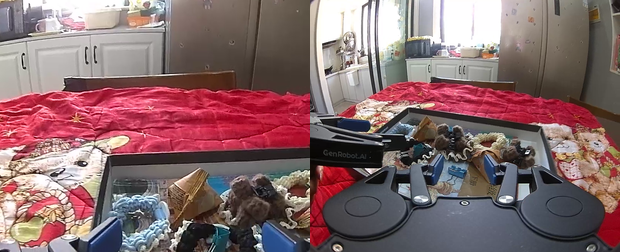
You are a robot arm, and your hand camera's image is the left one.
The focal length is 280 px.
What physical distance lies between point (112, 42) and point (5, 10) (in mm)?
797

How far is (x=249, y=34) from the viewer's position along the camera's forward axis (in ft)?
4.33

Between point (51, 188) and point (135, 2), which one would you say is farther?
point (135, 2)

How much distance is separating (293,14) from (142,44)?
2.945ft

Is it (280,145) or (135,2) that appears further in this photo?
(135,2)

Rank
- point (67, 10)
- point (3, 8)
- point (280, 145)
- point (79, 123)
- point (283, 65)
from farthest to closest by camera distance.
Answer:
point (67, 10) > point (3, 8) > point (283, 65) > point (79, 123) > point (280, 145)

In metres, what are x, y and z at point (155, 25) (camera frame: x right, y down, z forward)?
(-0.014, -0.641, 1.728)

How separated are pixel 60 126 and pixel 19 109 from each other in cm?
14.2

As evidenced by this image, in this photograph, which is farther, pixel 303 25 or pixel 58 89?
pixel 58 89

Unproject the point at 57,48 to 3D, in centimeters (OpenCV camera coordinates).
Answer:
(-63.7, -50.5, 169.4)

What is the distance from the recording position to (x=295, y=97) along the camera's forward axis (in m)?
0.59

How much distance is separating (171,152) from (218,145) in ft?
0.38

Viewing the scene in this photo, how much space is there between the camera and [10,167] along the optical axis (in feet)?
1.15

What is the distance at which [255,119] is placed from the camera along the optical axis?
46.8cm

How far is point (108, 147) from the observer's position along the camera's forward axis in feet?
1.32

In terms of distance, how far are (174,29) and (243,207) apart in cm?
122.5

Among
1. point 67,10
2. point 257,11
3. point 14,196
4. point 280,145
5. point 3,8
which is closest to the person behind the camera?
point 14,196

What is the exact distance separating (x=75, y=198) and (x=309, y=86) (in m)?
1.50

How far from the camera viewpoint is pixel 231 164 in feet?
1.03

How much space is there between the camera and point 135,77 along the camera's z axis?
769 millimetres

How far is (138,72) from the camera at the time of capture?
175.7 cm

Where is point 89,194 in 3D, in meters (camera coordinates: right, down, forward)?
(-0.075, 0.075, 0.303)

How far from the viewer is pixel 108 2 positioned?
1.91 m
